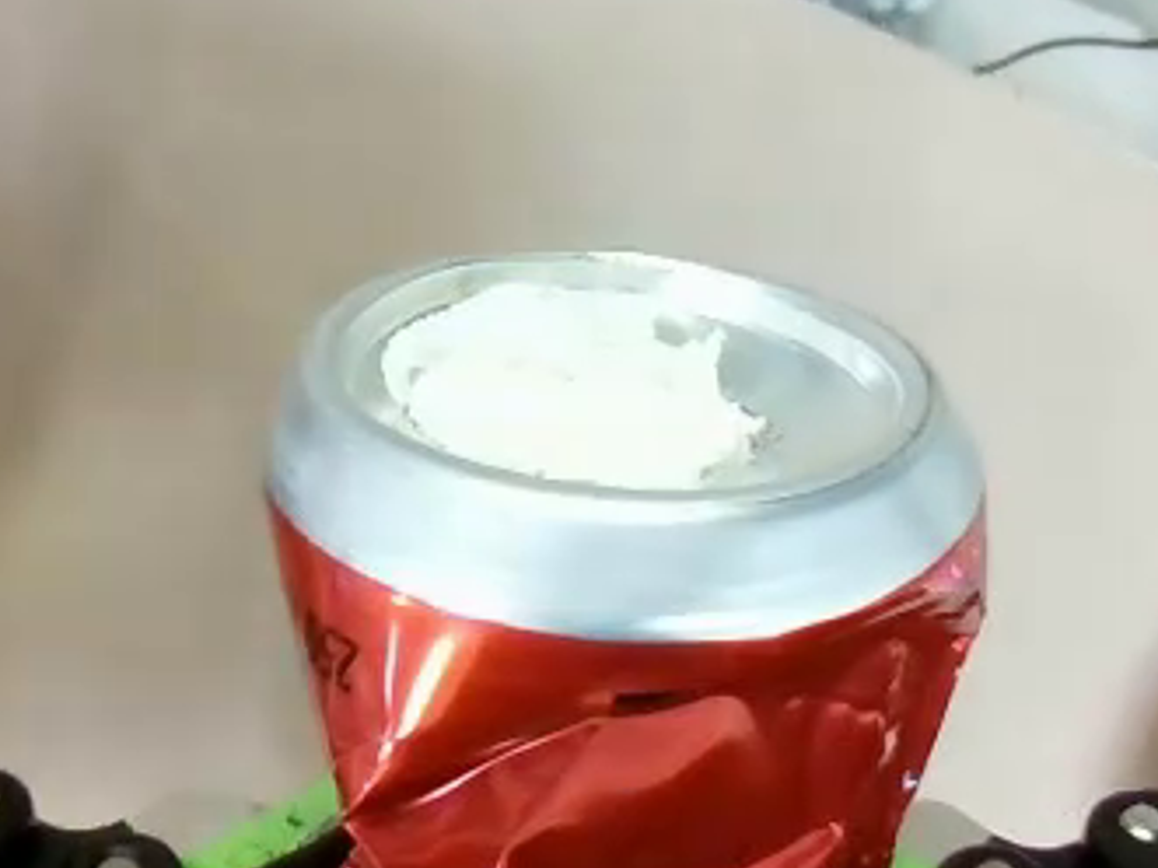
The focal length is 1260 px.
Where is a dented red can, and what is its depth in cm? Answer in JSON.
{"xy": [634, 719], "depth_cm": 9.5}
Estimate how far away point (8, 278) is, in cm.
15.3
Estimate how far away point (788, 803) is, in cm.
9.7
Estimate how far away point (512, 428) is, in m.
0.12
